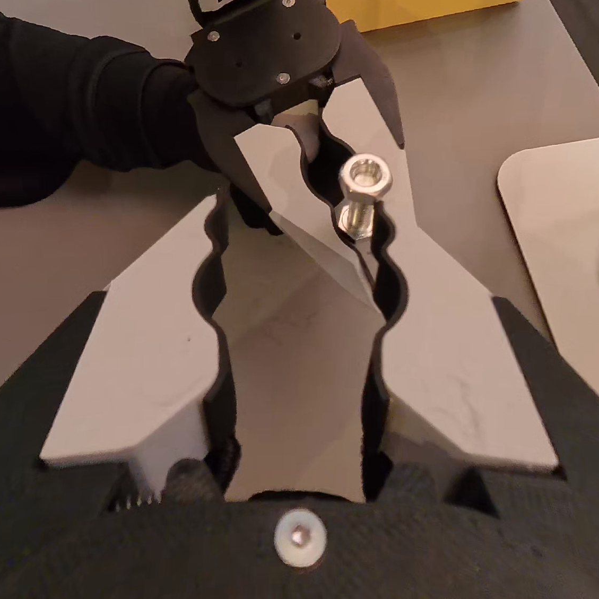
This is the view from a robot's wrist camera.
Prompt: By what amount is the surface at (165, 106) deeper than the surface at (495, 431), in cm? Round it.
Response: 20 cm

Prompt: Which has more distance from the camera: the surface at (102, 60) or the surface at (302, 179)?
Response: The surface at (102, 60)

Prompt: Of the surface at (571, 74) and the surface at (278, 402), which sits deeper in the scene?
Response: The surface at (571, 74)

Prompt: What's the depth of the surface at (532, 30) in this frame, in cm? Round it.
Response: 34 cm

